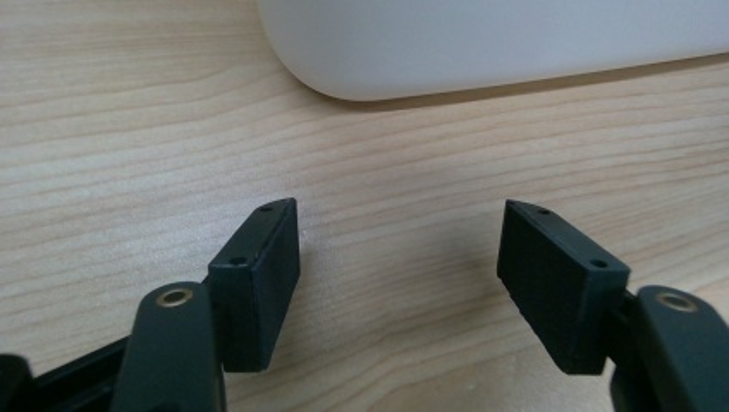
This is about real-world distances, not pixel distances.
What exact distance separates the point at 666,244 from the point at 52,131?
204mm

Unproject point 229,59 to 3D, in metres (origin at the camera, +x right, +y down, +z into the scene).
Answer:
(-0.052, -0.056, 0.142)

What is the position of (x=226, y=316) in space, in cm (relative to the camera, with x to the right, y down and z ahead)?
(-2.5, 2.0, 6.6)

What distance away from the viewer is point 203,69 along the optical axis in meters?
0.139

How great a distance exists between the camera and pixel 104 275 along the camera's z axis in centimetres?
10.3

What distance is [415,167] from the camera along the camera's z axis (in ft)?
0.413

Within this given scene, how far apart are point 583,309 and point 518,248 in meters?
0.022

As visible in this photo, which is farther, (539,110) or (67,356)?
(539,110)

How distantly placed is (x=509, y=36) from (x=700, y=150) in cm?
8.8

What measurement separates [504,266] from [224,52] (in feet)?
0.416

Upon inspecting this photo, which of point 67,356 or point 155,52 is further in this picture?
point 155,52

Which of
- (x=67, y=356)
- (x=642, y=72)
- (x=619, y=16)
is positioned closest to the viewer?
(x=67, y=356)

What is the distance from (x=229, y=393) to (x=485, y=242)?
83mm

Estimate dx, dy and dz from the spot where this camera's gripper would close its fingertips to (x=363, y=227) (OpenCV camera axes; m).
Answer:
(-0.010, -0.001, 0.001)

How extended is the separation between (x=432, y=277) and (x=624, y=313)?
51mm

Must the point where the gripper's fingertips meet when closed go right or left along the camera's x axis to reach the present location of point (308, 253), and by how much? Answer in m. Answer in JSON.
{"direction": "left", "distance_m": 0.026}

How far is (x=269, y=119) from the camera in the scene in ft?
0.429

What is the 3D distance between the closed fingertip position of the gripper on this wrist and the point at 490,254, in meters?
0.030

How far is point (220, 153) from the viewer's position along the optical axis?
123mm

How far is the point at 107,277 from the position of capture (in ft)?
0.338

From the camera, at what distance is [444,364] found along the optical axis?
9.9cm

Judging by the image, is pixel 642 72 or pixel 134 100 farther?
pixel 642 72

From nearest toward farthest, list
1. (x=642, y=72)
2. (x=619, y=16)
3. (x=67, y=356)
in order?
(x=67, y=356)
(x=619, y=16)
(x=642, y=72)

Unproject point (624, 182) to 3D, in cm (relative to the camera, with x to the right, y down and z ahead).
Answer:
(9.1, -0.8, 12.9)

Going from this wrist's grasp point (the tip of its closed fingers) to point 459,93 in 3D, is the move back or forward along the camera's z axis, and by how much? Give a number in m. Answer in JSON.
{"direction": "forward", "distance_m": 0.029}

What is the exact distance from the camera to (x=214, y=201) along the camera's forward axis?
4.54 inches

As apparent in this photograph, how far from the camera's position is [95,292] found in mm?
101
